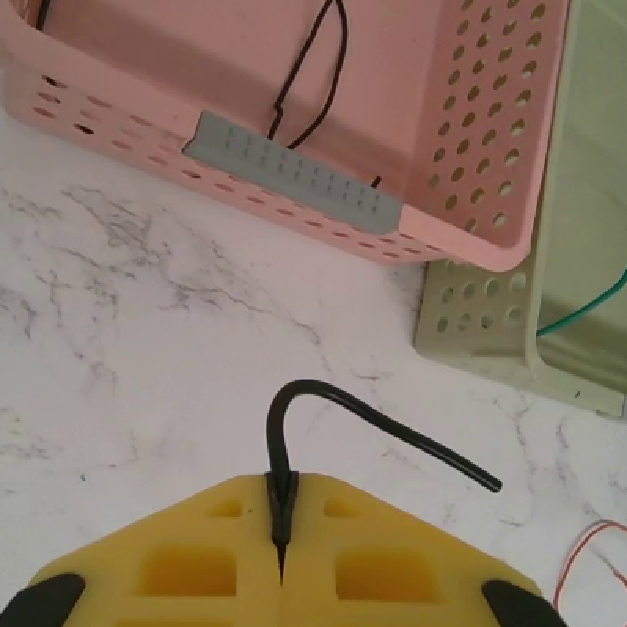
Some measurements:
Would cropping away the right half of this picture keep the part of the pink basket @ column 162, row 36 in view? Yes
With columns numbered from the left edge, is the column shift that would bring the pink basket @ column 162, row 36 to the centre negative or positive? Positive
